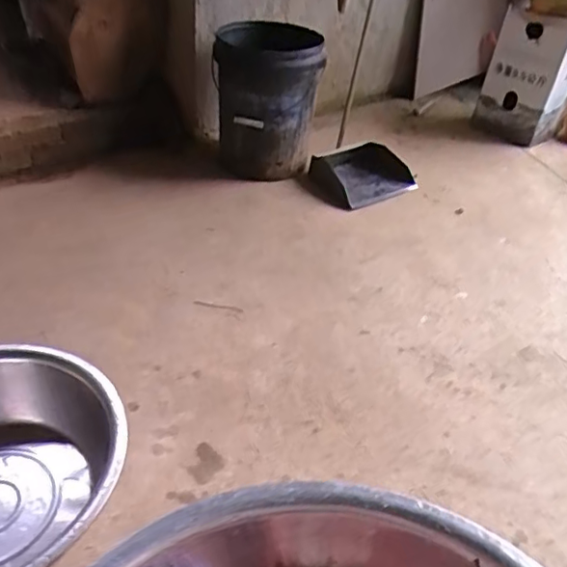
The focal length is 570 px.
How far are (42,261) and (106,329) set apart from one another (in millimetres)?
279

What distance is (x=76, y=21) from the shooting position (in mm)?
2016

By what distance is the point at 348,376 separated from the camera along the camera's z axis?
1120mm

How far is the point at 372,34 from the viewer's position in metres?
2.43

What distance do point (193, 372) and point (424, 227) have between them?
863 mm

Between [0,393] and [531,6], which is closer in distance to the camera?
[0,393]

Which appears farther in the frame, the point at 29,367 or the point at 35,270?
the point at 35,270

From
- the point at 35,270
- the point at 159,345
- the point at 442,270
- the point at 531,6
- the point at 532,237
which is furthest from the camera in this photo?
the point at 531,6

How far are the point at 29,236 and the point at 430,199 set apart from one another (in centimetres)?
116.7

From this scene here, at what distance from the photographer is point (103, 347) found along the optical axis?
3.690 feet

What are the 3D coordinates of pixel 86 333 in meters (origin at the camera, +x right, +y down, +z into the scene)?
(-0.400, 0.101, 1.156)

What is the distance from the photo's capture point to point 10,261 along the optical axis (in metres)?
1.31

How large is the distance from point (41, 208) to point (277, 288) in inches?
27.22

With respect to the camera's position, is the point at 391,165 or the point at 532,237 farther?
the point at 391,165

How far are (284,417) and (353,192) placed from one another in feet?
3.17

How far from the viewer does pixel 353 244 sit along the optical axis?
5.015 ft

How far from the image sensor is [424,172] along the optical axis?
6.452 ft

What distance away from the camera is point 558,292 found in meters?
1.41

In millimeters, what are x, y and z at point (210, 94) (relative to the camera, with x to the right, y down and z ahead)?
(-253, -658, 1980)

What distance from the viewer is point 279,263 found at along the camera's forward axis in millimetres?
1402

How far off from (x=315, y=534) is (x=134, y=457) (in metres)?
0.36

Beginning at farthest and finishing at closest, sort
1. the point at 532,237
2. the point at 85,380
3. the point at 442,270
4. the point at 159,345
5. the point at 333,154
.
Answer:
the point at 333,154, the point at 532,237, the point at 442,270, the point at 159,345, the point at 85,380

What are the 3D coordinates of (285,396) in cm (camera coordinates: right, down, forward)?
(0.4, 21.1, 106.4)
